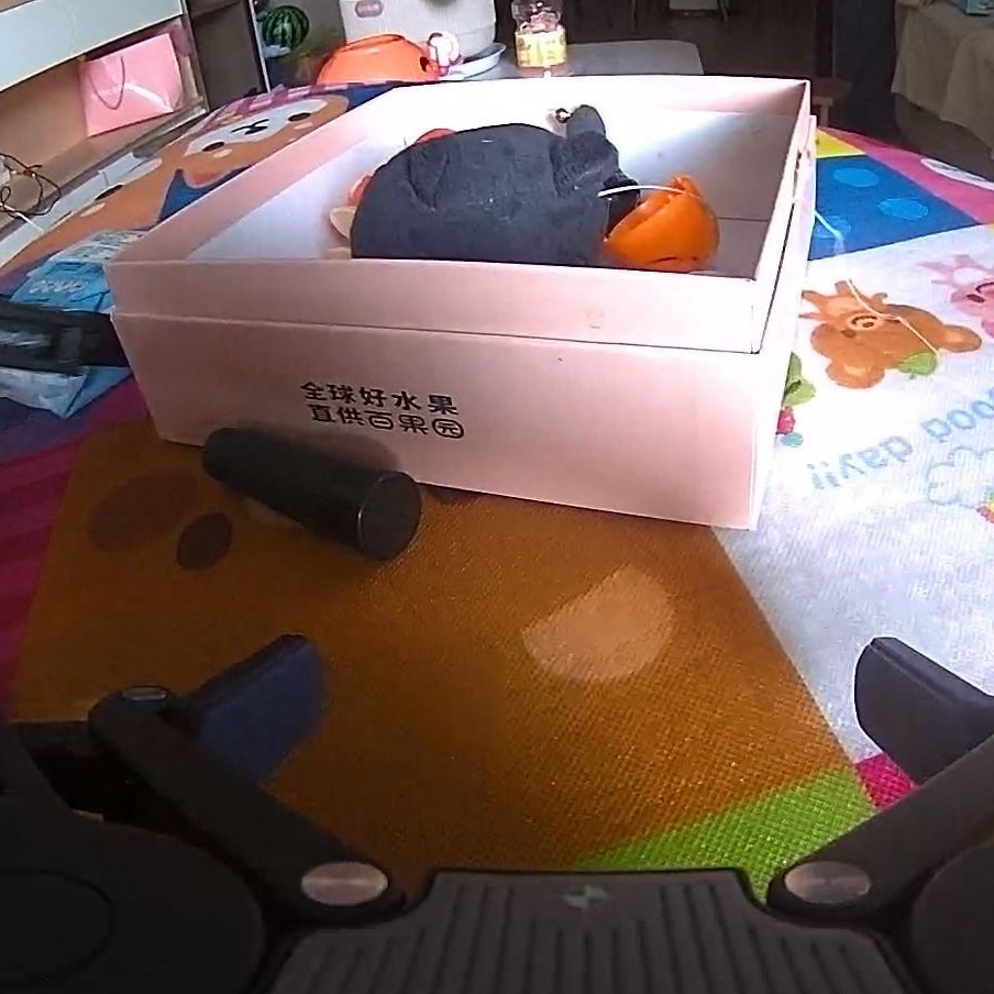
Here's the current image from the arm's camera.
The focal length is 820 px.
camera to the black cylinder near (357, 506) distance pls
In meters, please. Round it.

The black cylinder near (357, 506) sits about 0.19 meters away.

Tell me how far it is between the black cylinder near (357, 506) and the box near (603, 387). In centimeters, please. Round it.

About 6 centimeters.

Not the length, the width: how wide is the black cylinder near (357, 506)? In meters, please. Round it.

I'd say 0.02 meters.

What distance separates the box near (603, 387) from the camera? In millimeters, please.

Depth: 176 millimeters.

